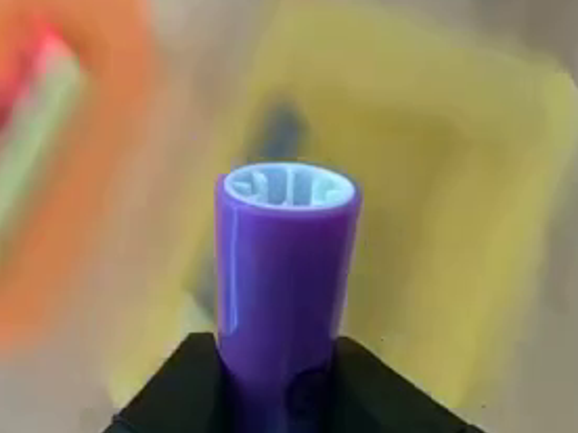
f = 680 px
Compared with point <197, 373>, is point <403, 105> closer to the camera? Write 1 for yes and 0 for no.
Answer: 0
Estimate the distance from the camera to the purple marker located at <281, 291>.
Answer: 81 mm
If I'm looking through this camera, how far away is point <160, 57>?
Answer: 339 mm
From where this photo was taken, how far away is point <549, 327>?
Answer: 304 mm
